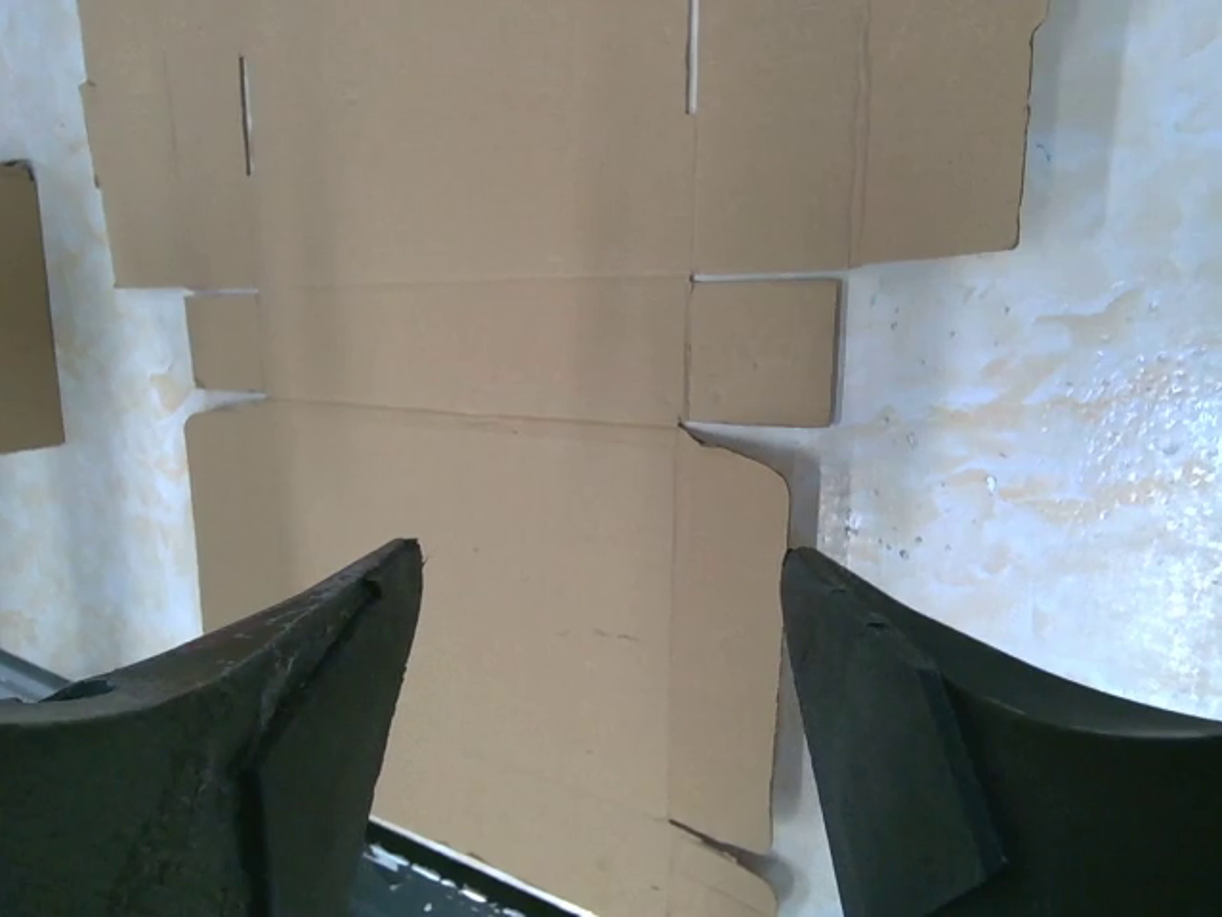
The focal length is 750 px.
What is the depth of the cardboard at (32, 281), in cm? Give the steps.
True size ≈ 18.5 cm
Opposite edges: (32, 174), (32, 447)
Size in pixels = 447 - 174 = 273 px
Distance = focal length × true size / size in pixels = 750 × 18.5 / 273 = 50.8 cm
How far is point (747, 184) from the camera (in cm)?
27.9
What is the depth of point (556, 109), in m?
0.311
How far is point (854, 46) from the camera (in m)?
0.255
